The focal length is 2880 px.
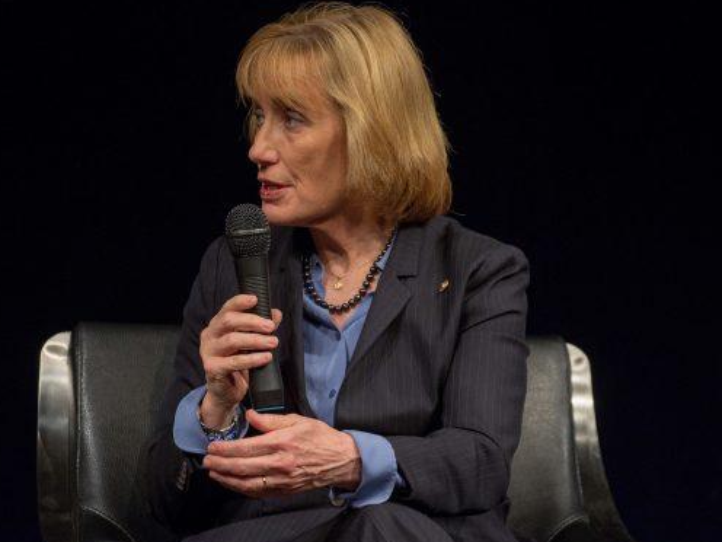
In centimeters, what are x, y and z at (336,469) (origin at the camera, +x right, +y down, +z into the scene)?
(-3, 26, 369)

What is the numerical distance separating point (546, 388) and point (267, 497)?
1.38 meters

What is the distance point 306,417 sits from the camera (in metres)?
3.92

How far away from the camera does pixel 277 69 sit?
4.22 metres

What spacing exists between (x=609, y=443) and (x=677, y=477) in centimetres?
21

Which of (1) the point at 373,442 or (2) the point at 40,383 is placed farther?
(2) the point at 40,383

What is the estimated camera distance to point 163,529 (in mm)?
4700

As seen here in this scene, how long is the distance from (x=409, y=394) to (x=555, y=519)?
3.00ft

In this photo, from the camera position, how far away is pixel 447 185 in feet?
14.7

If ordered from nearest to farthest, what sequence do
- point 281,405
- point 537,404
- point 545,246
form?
1. point 281,405
2. point 537,404
3. point 545,246

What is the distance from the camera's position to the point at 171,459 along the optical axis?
13.4ft

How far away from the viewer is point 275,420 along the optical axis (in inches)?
144

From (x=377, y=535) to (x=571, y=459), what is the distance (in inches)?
59.2

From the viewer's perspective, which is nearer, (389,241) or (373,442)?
(373,442)

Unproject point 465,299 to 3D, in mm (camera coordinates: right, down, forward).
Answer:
(154, 42, 4261)

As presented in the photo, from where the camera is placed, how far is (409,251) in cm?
435

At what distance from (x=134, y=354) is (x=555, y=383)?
0.78 meters

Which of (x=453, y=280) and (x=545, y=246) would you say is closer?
(x=453, y=280)

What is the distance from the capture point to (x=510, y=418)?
4.10 meters

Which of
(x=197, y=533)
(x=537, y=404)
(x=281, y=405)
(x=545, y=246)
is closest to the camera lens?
(x=281, y=405)

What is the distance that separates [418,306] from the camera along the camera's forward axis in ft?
13.8

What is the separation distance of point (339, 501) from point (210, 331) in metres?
0.30

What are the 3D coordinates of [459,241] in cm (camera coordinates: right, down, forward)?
(15, -5, 439)
